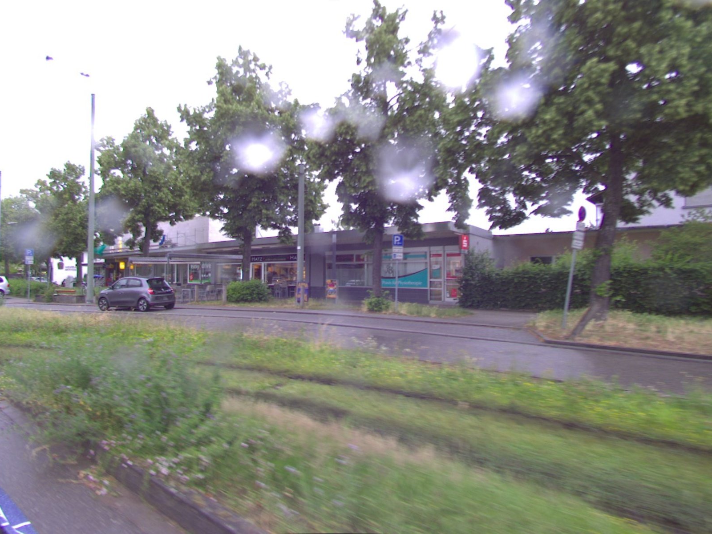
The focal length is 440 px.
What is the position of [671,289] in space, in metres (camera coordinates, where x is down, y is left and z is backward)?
(0.73, -10.74, -15.61)

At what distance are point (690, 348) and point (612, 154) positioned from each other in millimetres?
5828

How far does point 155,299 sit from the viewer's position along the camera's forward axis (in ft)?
62.7

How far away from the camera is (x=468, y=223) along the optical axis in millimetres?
18163

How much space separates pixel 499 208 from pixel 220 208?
1380 cm

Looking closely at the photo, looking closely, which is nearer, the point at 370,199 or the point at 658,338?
the point at 658,338

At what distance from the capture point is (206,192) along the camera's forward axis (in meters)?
21.1

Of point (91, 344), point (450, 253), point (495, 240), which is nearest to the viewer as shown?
point (91, 344)

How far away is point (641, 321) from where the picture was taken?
12.7 metres

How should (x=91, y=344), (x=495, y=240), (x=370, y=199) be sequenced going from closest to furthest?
(x=91, y=344) → (x=370, y=199) → (x=495, y=240)

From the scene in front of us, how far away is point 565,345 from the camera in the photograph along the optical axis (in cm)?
1044

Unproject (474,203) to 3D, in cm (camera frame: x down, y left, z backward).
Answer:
(-251, -475, -1813)

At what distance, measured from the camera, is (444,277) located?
2224 cm

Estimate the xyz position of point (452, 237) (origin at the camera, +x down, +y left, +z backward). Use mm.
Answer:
(-1390, -4715, -21952)

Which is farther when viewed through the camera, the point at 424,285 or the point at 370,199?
the point at 424,285

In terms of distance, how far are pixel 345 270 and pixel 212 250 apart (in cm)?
1059

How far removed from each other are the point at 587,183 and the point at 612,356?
28.8 feet

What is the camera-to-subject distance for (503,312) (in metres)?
18.6

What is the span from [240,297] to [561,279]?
14.8m

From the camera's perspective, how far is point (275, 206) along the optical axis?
2125cm

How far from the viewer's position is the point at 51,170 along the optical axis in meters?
36.6

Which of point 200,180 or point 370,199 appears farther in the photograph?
point 200,180

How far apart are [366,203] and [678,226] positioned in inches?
456
